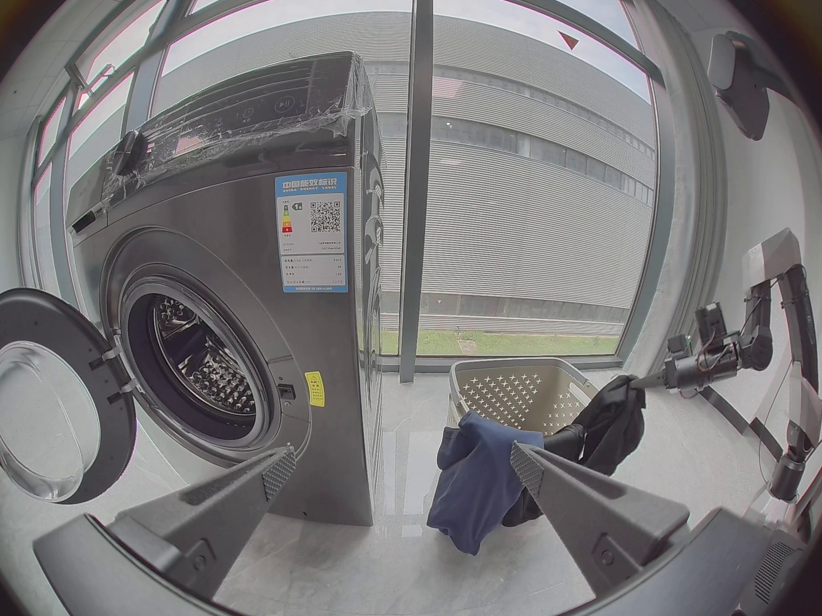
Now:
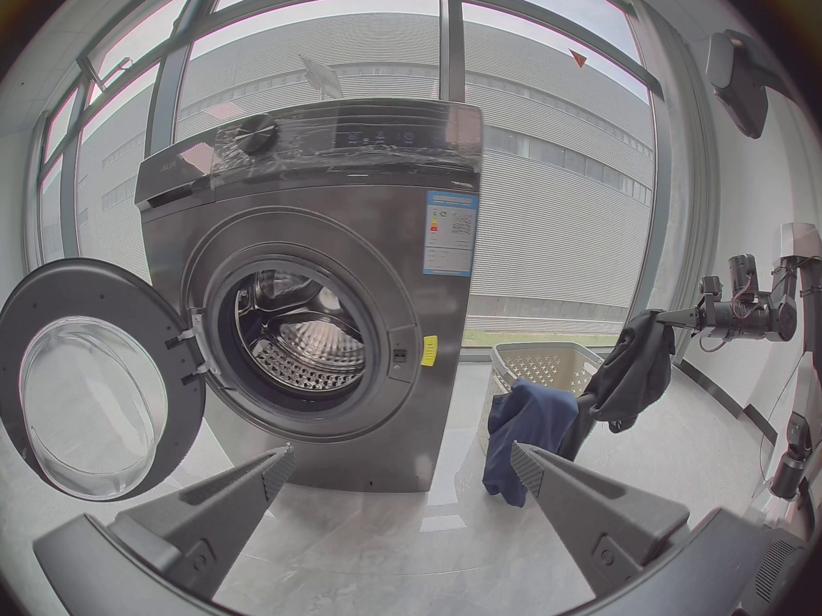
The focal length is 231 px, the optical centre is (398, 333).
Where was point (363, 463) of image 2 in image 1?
[289, 494]
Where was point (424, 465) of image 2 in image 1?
[356, 502]
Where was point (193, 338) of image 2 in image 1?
[117, 358]
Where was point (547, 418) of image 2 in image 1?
[500, 466]
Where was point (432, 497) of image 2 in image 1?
[376, 533]
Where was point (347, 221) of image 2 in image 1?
[198, 234]
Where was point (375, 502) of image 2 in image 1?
[314, 531]
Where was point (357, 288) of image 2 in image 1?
[225, 312]
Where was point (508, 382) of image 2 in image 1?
[459, 414]
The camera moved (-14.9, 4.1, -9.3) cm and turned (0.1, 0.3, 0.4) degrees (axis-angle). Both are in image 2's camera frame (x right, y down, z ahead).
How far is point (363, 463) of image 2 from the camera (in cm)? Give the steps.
Same point in image 1: (289, 494)
Lens distortion: too large to triangulate
Depth ≈ 49.4 cm
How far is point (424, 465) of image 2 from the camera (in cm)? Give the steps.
Same point in image 1: (356, 502)
Lens distortion: too large to triangulate
Depth ≈ 49.9 cm
